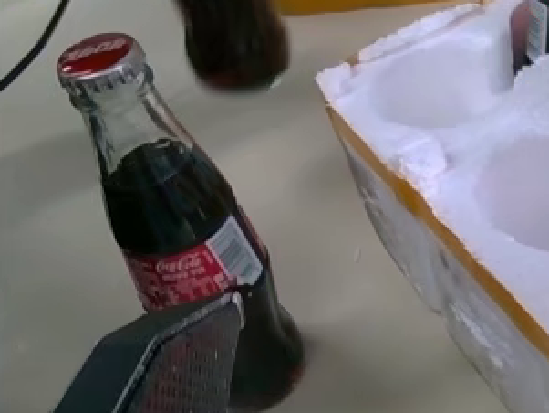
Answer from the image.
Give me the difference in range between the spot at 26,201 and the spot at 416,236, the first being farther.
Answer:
22.4cm
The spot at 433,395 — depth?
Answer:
29.4cm
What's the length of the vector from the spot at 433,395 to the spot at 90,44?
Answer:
18.8cm
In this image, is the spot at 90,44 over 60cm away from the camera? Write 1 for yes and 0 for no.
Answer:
0
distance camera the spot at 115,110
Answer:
25.8cm
